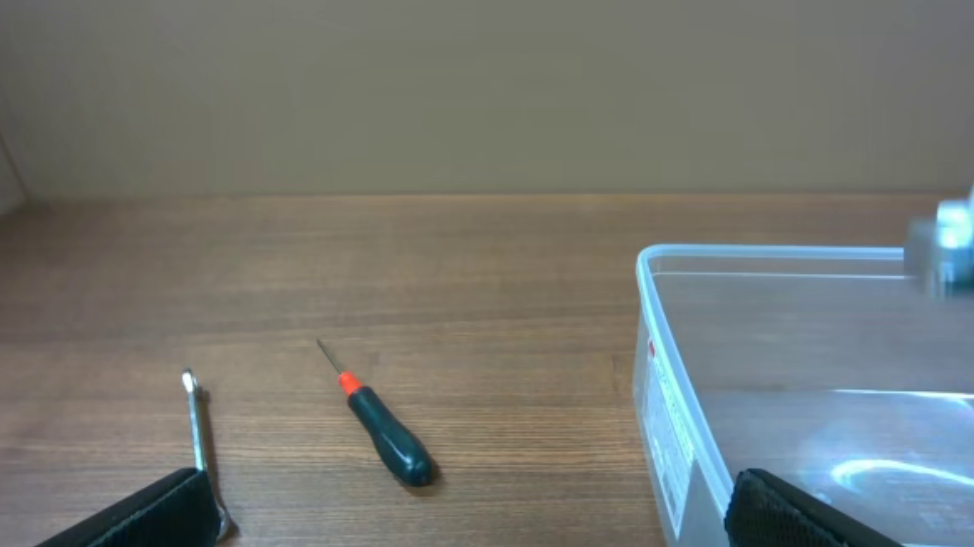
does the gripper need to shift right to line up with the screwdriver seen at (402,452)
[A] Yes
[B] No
[B] No
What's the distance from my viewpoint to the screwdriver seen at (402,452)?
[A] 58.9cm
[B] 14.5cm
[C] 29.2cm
[C] 29.2cm
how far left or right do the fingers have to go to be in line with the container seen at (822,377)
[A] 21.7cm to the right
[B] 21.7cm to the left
[A] 21.7cm to the right
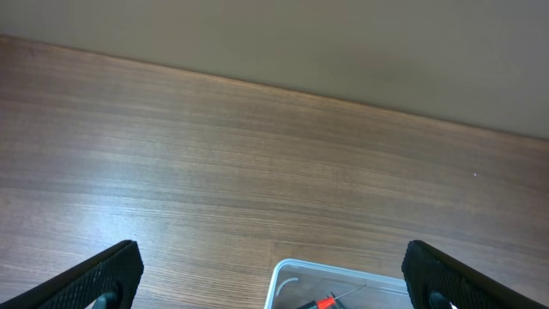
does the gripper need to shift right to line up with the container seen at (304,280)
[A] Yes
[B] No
[A] Yes
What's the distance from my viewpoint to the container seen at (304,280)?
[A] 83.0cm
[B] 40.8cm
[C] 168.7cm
[B] 40.8cm
